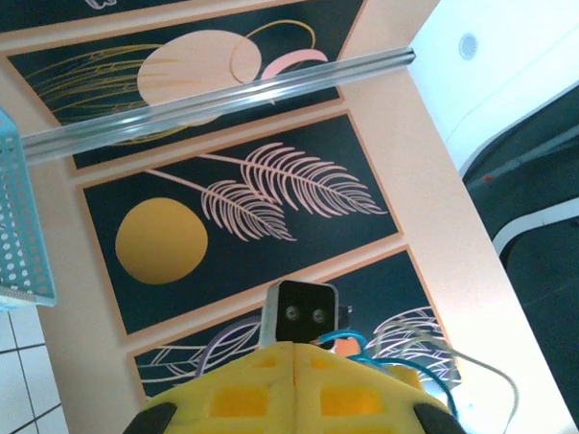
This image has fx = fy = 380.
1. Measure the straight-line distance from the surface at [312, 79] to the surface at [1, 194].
Around 654 mm.
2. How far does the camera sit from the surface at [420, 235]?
Around 865 mm.
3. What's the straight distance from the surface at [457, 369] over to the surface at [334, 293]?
Around 704 mm.
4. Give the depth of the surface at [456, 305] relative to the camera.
Around 838 mm.
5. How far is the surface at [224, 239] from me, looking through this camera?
Around 788 mm.
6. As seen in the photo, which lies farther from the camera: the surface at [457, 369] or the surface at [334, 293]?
The surface at [457, 369].
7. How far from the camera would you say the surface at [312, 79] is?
Around 889 mm.
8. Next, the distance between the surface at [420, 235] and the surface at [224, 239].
Around 439 mm.
